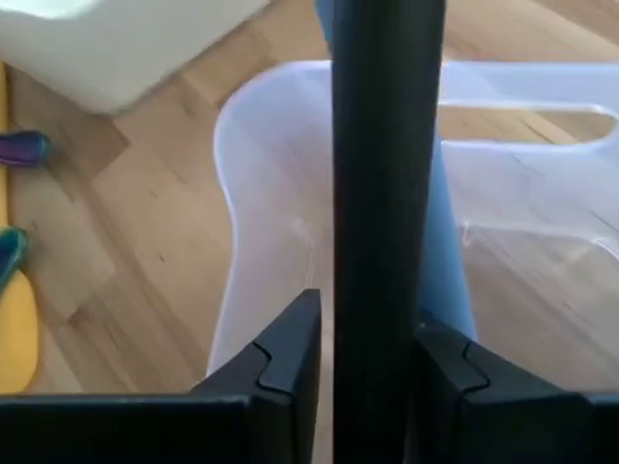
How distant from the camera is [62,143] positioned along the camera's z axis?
0.752 ft

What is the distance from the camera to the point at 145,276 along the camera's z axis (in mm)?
191

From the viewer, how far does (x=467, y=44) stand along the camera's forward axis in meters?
0.18

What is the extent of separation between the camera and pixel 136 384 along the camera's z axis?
6.95 inches

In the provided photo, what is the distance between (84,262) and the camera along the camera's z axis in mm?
202

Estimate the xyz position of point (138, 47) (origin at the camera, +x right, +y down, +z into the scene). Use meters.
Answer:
(-0.081, -0.087, 0.197)

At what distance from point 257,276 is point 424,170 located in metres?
0.12

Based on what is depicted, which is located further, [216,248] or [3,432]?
[216,248]

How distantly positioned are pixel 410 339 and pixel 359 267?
0.02m

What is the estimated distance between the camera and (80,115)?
232 mm

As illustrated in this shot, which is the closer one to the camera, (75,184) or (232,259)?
(232,259)

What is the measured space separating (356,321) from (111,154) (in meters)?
0.19

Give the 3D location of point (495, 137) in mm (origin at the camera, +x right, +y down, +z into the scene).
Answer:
(76, -39, 169)

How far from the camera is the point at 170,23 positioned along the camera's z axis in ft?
0.65

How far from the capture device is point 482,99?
175 mm

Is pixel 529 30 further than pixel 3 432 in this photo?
Yes

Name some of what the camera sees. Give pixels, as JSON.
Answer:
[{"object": "light blue utensil", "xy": [448, 245]}]

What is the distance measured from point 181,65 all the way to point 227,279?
0.395 feet
